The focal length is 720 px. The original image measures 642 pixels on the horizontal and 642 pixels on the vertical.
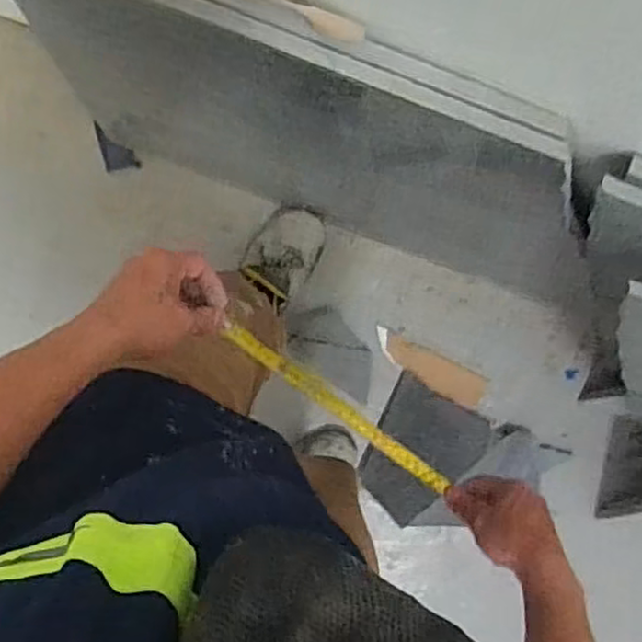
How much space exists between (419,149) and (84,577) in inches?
41.54

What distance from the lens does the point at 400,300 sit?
1.318 m

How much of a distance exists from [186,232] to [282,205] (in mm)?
182

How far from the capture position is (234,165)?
50.73 inches

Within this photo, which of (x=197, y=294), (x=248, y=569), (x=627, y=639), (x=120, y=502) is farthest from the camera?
(x=627, y=639)

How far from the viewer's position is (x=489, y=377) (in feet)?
4.406

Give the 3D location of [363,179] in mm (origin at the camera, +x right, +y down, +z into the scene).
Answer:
(73, -234, 1269)

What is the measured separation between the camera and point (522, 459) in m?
1.275

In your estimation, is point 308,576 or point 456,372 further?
point 456,372

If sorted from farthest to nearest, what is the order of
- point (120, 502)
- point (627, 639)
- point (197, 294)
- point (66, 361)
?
point (627, 639)
point (197, 294)
point (66, 361)
point (120, 502)

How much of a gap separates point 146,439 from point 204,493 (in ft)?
0.493

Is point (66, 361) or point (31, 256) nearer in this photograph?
point (66, 361)

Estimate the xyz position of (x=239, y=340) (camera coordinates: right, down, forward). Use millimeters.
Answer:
(-70, 20, 617)

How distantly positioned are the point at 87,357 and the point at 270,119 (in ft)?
2.766

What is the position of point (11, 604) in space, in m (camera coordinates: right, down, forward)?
(-0.114, 0.105, 0.253)

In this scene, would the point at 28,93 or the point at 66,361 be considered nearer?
the point at 66,361

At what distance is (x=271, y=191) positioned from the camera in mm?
1300

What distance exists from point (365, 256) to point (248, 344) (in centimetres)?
71.3

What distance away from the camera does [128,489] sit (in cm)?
38.2

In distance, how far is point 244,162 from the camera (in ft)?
4.210

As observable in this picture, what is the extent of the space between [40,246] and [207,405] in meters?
0.872

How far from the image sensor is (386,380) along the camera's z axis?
1.318 m

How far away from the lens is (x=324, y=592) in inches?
11.85
